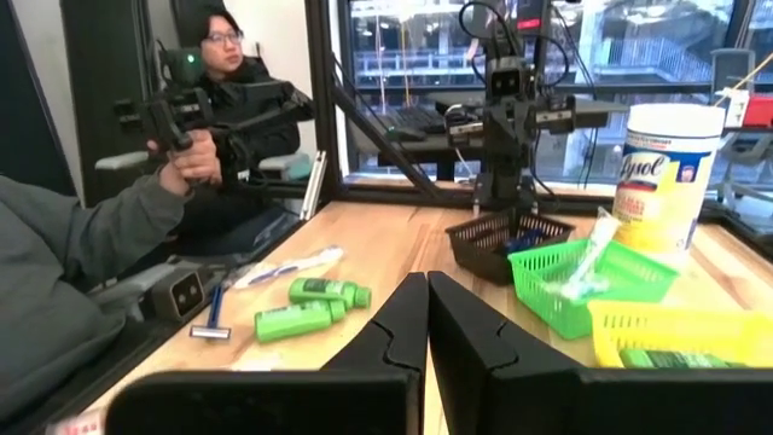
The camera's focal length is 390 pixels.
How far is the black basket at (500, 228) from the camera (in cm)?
58.2
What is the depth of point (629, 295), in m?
0.44
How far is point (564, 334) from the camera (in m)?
0.41
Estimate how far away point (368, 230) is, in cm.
71.6
